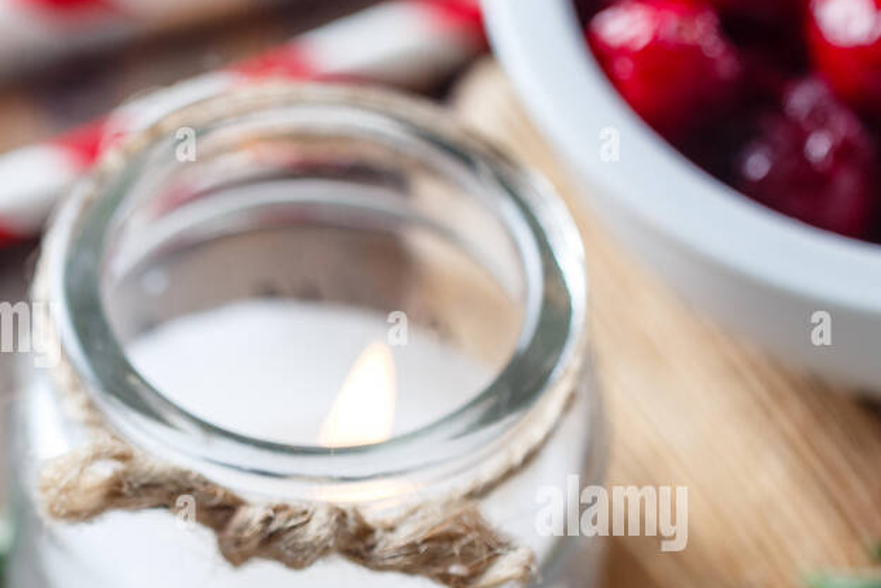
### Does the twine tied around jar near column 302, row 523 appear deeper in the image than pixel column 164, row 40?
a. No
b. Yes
a

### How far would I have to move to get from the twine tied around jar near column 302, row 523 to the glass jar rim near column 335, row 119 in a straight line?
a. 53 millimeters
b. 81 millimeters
a

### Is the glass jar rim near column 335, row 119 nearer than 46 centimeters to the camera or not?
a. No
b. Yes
b

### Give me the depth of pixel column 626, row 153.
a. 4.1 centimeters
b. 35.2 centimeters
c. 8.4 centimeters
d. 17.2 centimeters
b

